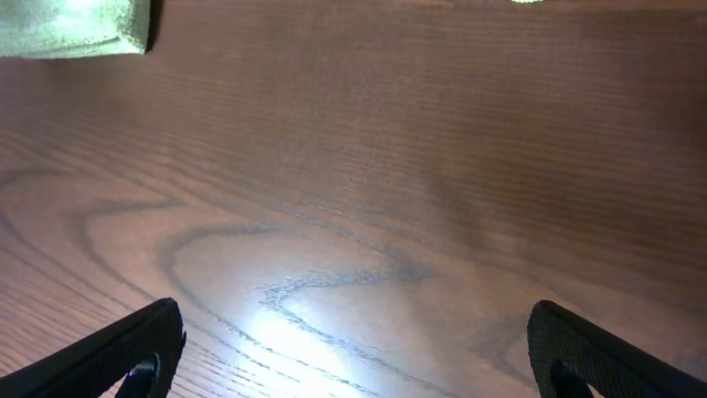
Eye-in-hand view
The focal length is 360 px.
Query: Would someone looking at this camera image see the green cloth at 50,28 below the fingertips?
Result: no
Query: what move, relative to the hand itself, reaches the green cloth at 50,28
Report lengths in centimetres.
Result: left: 25.0, up: 7.6 and forward: 25.2
